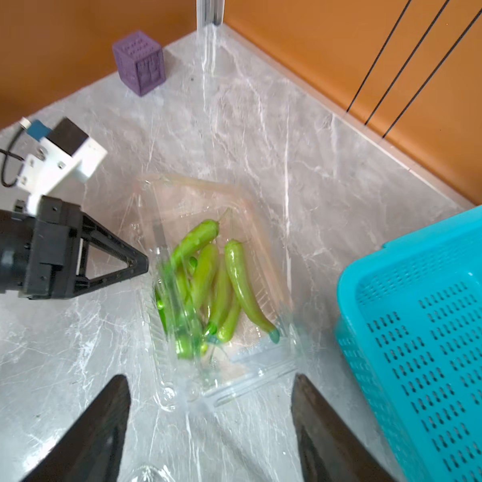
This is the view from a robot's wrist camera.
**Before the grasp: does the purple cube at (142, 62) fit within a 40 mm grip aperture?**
nope

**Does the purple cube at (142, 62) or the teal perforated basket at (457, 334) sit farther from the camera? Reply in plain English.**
The purple cube is the more distant one.

